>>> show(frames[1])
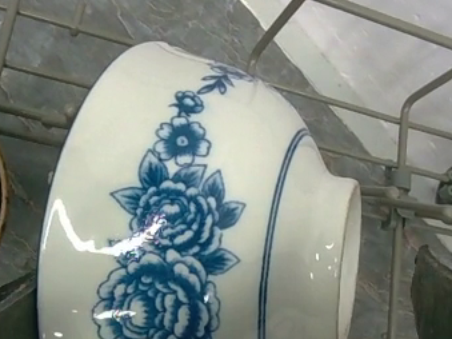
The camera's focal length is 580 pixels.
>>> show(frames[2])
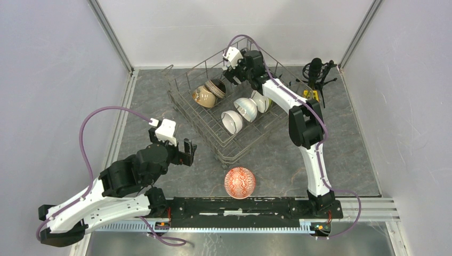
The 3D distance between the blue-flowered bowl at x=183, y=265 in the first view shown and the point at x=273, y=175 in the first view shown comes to 0.026 metres.
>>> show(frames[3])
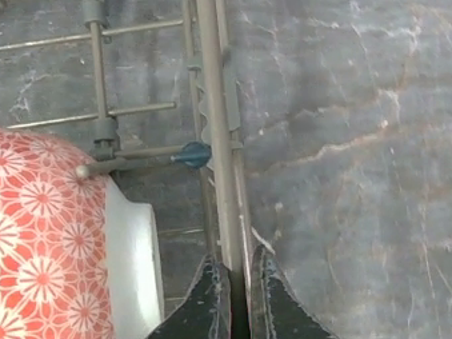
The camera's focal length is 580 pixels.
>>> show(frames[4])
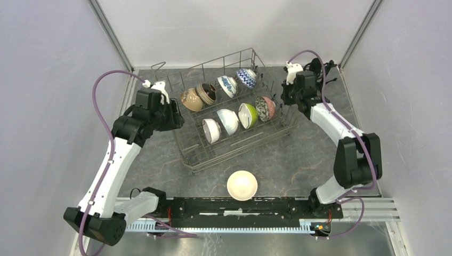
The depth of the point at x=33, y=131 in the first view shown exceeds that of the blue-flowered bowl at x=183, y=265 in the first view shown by 0.169 metres.
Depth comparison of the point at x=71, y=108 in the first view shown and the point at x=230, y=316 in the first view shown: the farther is the point at x=71, y=108 in the first view shown.
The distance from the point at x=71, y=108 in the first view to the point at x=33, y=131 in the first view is 0.021 metres.
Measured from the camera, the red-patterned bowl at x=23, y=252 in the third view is 0.162 metres away.
